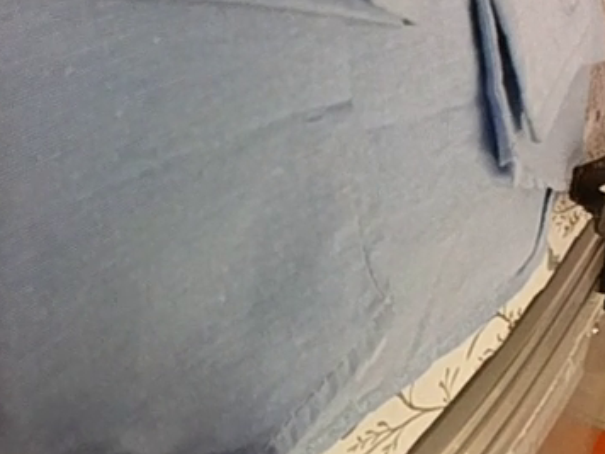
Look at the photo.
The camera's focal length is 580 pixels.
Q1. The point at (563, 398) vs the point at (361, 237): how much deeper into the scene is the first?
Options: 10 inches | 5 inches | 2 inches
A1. 10 inches

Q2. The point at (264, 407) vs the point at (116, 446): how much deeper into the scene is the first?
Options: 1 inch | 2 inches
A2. 1 inch

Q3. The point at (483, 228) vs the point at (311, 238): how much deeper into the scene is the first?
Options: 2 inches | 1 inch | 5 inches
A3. 2 inches

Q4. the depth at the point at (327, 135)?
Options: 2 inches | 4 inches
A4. 4 inches

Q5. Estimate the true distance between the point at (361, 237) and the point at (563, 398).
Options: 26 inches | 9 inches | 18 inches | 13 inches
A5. 13 inches

